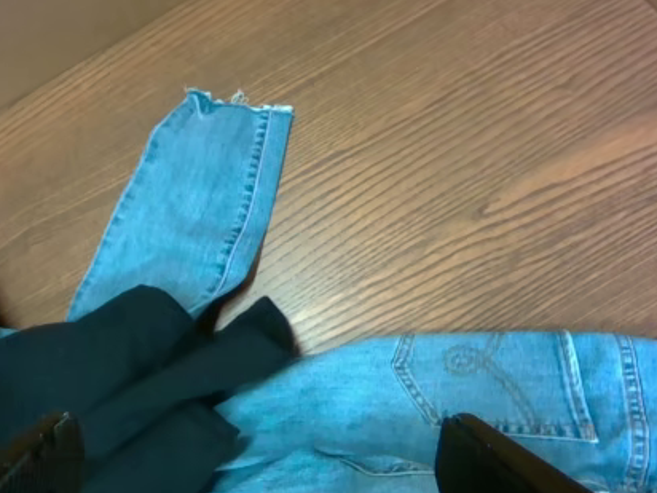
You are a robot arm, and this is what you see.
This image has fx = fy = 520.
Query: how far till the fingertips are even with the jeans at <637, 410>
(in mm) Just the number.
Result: 231
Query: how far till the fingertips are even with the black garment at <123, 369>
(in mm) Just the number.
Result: 262
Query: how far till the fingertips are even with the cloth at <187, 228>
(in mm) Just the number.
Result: 398
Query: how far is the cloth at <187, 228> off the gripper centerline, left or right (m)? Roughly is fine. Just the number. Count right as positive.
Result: -0.07
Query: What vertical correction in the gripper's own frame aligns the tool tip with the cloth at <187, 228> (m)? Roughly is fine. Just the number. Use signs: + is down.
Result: 0.12
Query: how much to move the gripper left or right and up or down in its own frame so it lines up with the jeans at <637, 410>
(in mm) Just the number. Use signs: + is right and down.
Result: 283, 199
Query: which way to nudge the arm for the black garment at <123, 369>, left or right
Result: left
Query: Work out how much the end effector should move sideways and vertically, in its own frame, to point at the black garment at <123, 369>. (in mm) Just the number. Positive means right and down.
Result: -109, 186
